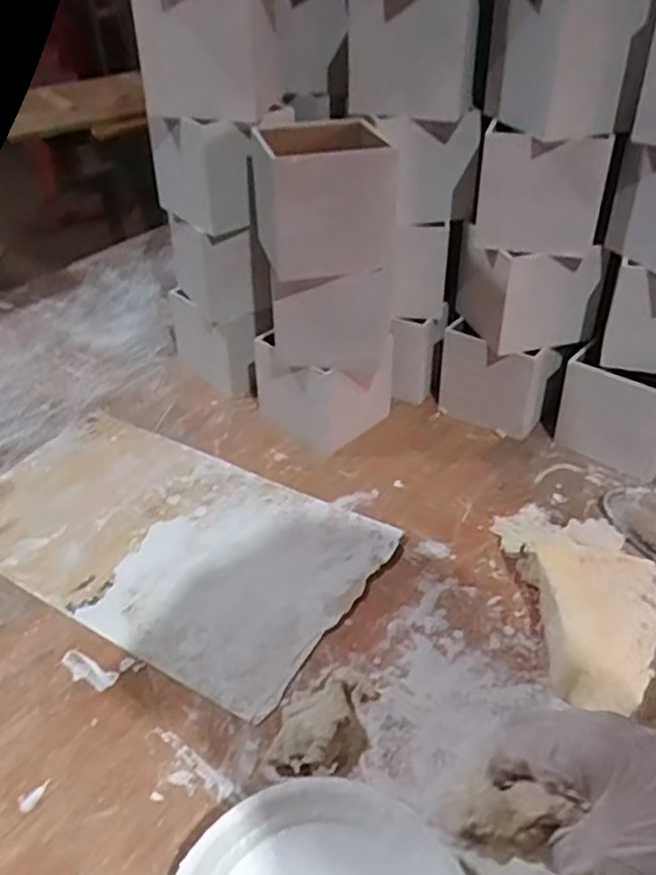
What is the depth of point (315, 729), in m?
0.504
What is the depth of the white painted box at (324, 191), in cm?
65.6
